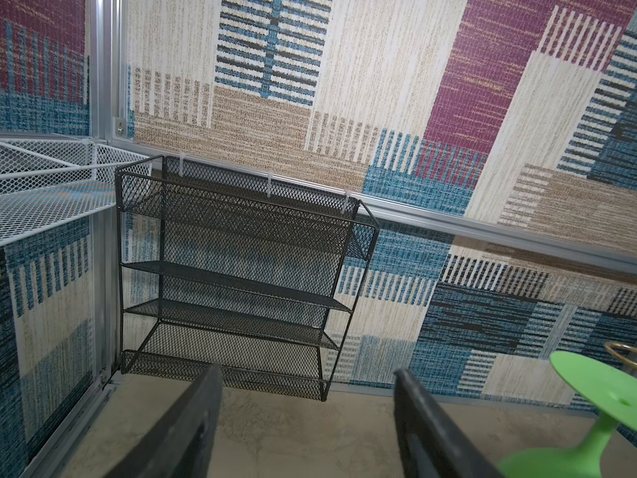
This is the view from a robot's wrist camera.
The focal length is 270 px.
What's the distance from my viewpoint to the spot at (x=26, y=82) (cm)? 28 centimetres from the camera.
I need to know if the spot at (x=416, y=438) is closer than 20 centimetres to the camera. yes
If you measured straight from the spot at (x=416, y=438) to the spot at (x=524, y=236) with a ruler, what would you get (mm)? 567 millimetres
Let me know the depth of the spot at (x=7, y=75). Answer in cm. 26 centimetres or so.
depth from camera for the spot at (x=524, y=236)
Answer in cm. That's 52 centimetres.
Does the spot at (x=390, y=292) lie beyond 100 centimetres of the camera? no
